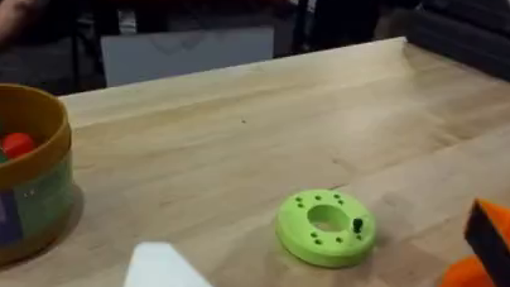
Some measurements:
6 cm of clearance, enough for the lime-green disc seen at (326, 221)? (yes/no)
No

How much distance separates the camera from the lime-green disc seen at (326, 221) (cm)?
Approximately 43.5 cm

